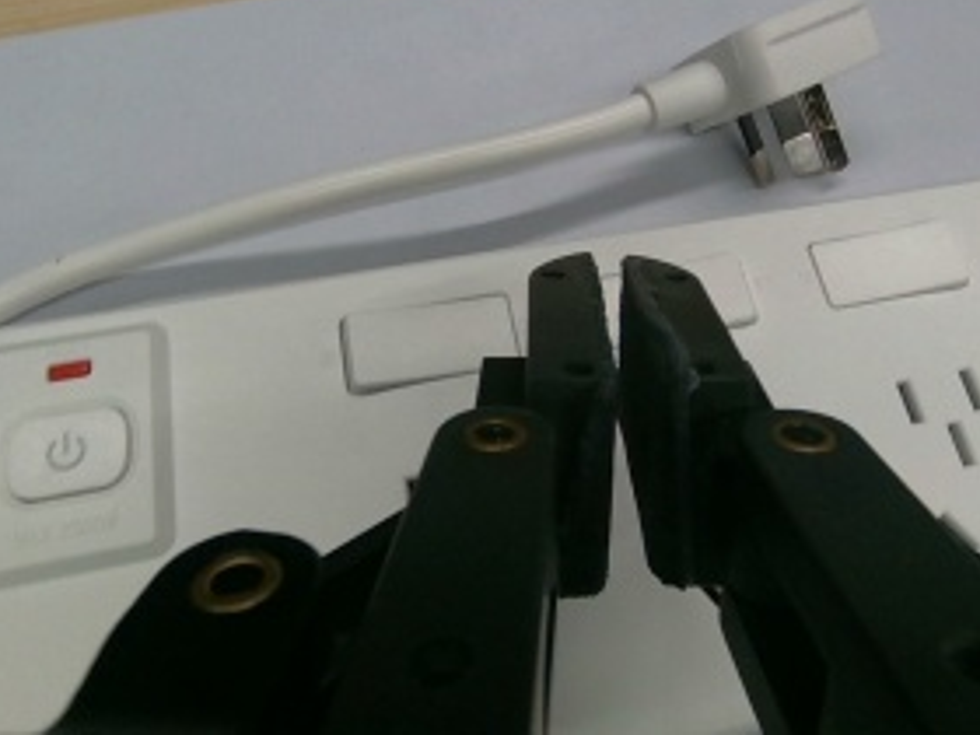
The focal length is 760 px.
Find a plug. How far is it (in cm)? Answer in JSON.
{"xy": [775, 61], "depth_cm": 15.1}
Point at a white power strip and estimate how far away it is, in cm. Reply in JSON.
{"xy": [173, 425], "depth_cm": 12.3}
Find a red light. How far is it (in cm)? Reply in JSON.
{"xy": [64, 372], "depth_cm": 12.3}
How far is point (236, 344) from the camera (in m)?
0.129
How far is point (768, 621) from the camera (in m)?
0.070
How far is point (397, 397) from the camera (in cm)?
12.8
